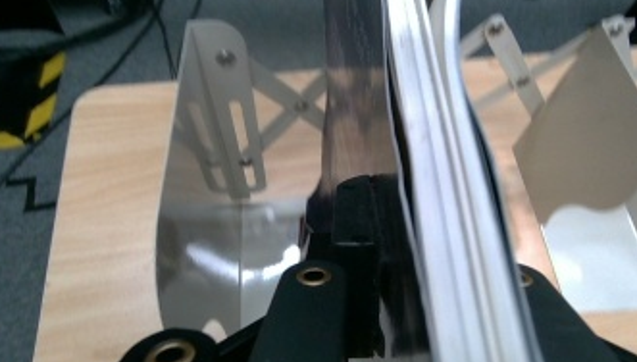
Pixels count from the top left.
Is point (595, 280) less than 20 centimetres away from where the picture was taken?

No

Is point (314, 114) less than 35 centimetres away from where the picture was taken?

Yes

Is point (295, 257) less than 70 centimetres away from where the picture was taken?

Yes

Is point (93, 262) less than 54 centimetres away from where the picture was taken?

Yes

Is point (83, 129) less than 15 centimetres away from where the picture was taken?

No

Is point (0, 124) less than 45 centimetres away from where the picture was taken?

No

